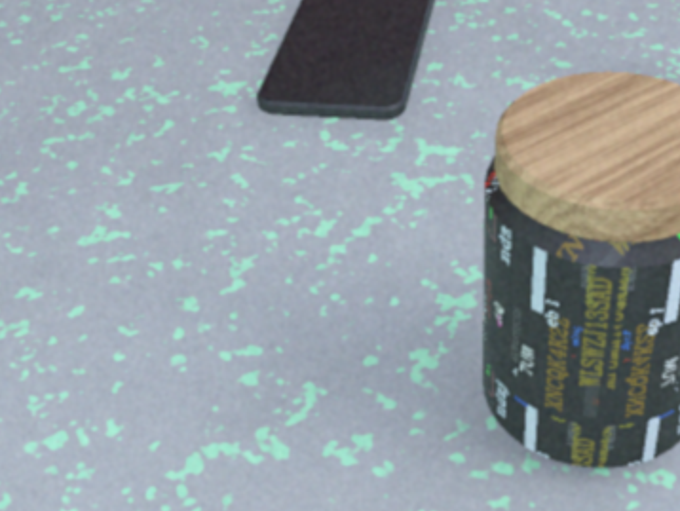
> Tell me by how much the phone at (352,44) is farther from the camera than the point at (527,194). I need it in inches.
11 inches
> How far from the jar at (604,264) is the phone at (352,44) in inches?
12 inches
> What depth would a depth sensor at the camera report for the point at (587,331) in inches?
13 inches
